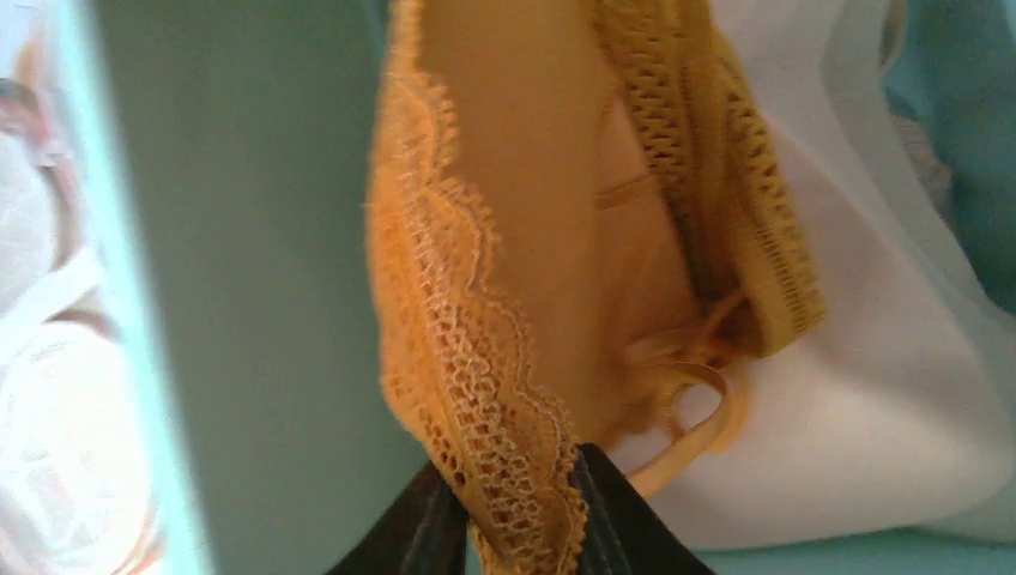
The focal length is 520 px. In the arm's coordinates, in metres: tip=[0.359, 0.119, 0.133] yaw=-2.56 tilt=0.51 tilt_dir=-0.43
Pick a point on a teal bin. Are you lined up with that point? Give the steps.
Teal bin: at (223, 89)
Spot straight below the gripper: (520, 475)
Offset right in the image ≈ -0.075 m
Offset up in the image ≈ 0.083 m
Image right, in the arm's axes = (cos(yaw), sin(yaw)) = (cos(-2.56), sin(-2.56)) = (-0.836, -0.549)
Image up, in the arm's axes = (-sin(yaw), cos(yaw)) = (0.549, -0.836)
Move = offset right × image right + offset up × image up = -0.075 × (-0.836, -0.549) + 0.083 × (0.549, -0.836) = (0.108, -0.028) m
Target = tip + move = (0.359, 0.119) + (0.108, -0.028) = (0.467, 0.091) m
Length of the move = √(0.108² + (-0.028)²) = 0.112 m
Lined up (within 0.02 m)? 0.112 ≥ 0.02, so no
